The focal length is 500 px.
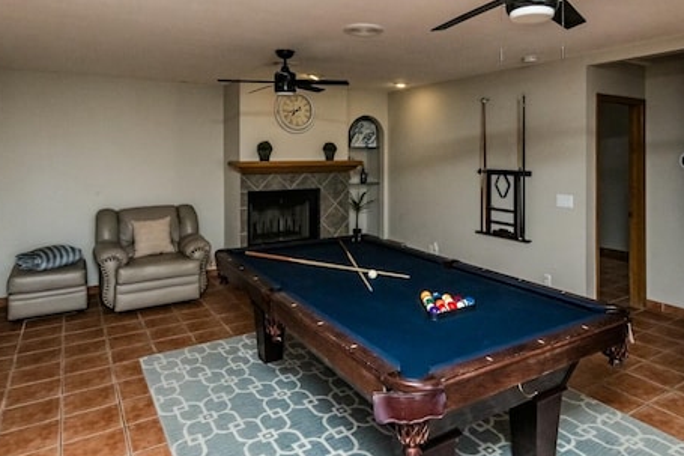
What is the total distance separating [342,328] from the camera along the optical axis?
228 centimetres

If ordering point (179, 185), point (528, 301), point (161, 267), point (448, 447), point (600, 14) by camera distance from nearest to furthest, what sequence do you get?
1. point (448, 447)
2. point (528, 301)
3. point (600, 14)
4. point (161, 267)
5. point (179, 185)

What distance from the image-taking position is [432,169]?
6.56 metres

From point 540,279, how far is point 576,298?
2.67m

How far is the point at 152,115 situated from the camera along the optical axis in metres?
6.09

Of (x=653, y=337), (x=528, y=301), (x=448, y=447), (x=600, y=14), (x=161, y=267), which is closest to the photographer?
(x=448, y=447)

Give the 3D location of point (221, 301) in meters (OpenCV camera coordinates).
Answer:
(-1.31, 0.80, 5.56)

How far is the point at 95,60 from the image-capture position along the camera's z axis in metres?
4.79

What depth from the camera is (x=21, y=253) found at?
547 cm

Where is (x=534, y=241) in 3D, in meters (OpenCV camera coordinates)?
(2.02, 0.14, 5.13)

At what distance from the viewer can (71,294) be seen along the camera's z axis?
16.8 feet

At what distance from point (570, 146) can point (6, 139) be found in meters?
5.82

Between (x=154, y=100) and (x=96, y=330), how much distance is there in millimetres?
2818

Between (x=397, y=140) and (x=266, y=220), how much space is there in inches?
88.8

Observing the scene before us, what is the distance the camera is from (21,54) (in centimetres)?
456

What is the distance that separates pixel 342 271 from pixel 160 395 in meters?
1.48

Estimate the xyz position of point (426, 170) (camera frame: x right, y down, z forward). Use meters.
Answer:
(1.15, -0.79, 6.68)

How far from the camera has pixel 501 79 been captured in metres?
5.36

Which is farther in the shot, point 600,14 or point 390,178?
point 390,178

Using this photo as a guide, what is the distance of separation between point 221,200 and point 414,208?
8.63 feet

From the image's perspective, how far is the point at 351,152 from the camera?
24.9ft
